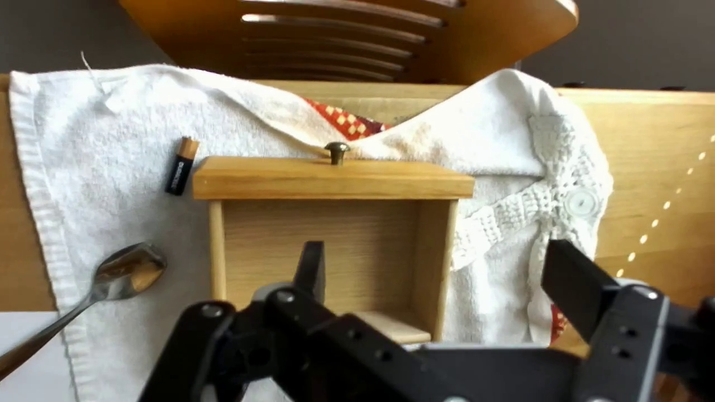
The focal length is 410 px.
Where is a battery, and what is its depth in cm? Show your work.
Position in the image: (181, 171)
Opposite edges: (172, 194), (191, 138)
Size in pixels = √((191 − 172)² + (194 − 138)²) = 59 px
True size ≈ 4.9 cm
Distance = focal length × true size ÷ size in pixels = 410 × 4.9 ÷ 59 = 34.1 cm
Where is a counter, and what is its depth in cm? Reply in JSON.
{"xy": [648, 129], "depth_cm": 48.7}
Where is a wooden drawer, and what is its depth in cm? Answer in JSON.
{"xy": [334, 181], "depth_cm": 30.1}
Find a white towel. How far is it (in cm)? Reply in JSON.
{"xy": [112, 151], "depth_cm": 32.8}
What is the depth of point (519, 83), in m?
0.412
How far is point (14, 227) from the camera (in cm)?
31.8
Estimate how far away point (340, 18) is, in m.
0.446
